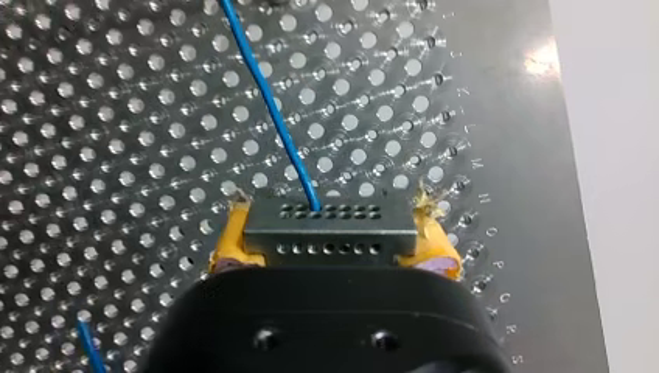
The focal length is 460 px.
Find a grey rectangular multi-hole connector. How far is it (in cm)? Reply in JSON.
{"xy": [359, 232], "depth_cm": 11.6}
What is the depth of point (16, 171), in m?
0.295
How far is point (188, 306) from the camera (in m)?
0.083
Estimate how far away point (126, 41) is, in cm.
27.1
